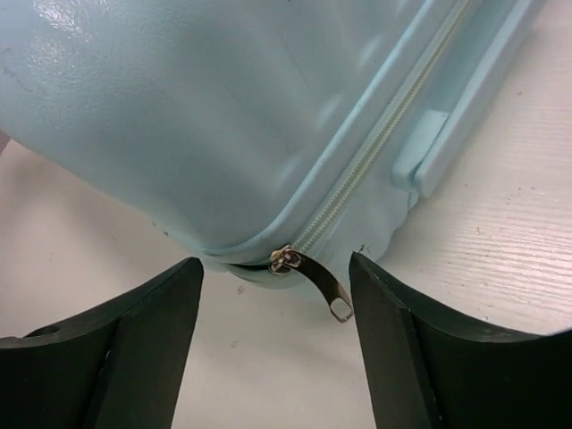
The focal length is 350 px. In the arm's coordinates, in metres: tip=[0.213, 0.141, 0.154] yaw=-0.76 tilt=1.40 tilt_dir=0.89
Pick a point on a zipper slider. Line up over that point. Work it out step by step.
Zipper slider: at (284, 259)
Going straight down, the gripper lands at: (282, 267)
Offset right in the picture ≈ 0.002 m
Offset up in the picture ≈ 0.004 m
Picture right, in the arm's axes = (cos(yaw), sin(yaw)) = (cos(-0.76), sin(-0.76)) = (0.725, -0.689)
Picture up, in the arm's axes = (-sin(yaw), cos(yaw)) = (0.689, 0.725)
Move = offset right × picture right + offset up × picture up = 0.002 × (0.725, -0.689) + 0.004 × (0.689, 0.725) = (0.004, 0.002) m
Target = tip + move = (0.213, 0.141) + (0.004, 0.002) = (0.217, 0.143) m
Distance to move = √(0.004² + 0.002²) = 0.004 m
Lined up before the move (within 0.02 m)? 0.004 < 0.02, so yes
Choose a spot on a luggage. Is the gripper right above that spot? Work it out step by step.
Luggage: at (279, 131)
Going straight down, the gripper lands at: (282, 267)
Offset right in the picture ≈ 0.015 m
Offset up in the picture ≈ 0.047 m
Picture right, in the arm's axes = (cos(yaw), sin(yaw)) = (cos(-0.76), sin(-0.76)) = (0.725, -0.689)
Picture up, in the arm's axes = (-sin(yaw), cos(yaw)) = (0.689, 0.725)
Move = offset right × picture right + offset up × picture up = 0.015 × (0.725, -0.689) + 0.047 × (0.689, 0.725) = (0.043, 0.024) m
Target = tip + move = (0.213, 0.141) + (0.043, 0.024) = (0.256, 0.165) m
Distance to move = √(0.043² + 0.024²) = 0.049 m
Lined up (within 0.02 m)? 0.049 ≥ 0.02, so no
